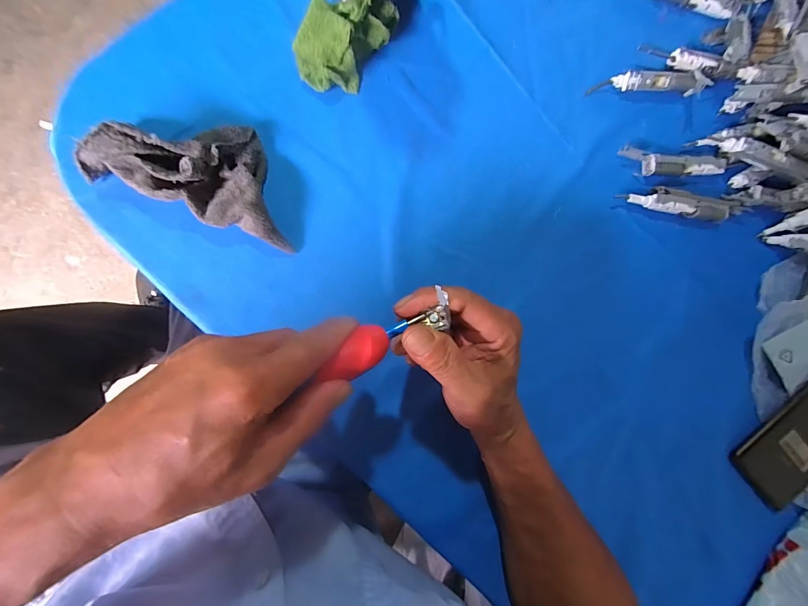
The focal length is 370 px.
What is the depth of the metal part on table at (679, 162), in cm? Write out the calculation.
Edges: (617, 155), (727, 166)
Real size ≈ 11.2 cm
Size in pixels = sqrt((727 - 617)^2 + (166 - 155)^2) = 111 px
Depth = focal length * real size / size in pixels = 370 * 11.2 / 111 = 37.3 cm
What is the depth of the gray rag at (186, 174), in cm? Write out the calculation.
Edges: (76, 162), (282, 234)
Real size ≈ 18.1 cm
Size in pixels = sqrt((282 - 76)^2 + (234 - 162)^2) = 218 px
Depth = focal length * real size / size in pixels = 370 * 18.1 / 218 = 30.7 cm
